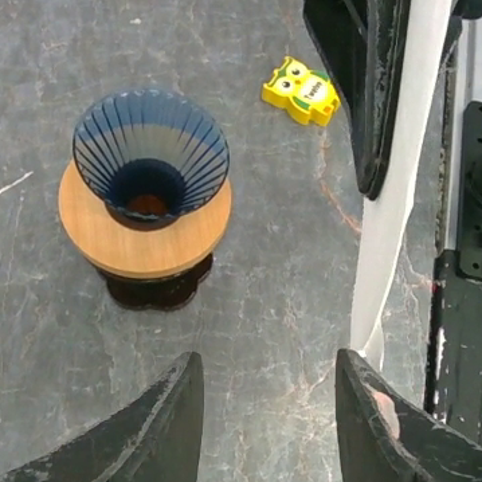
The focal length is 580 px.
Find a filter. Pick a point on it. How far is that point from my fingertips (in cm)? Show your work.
Where the fingertips would meet: at (267, 364), depth ≈ 14.9 cm
Filter: at (149, 141), depth ≈ 39.9 cm
Forward = object depth − fingertip depth = 39.9 − 14.9 = 25.0 cm
Right of the fingertips ≈ -8.4 cm
Down from the fingertips ≈ -12.2 cm
Straight-line distance = √(forward² + right² + down²) = √(25.0² + (-8.4)² + (-12.2)²) = 29.1 cm
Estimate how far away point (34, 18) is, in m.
0.58
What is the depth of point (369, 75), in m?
0.15
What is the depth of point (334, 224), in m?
0.53
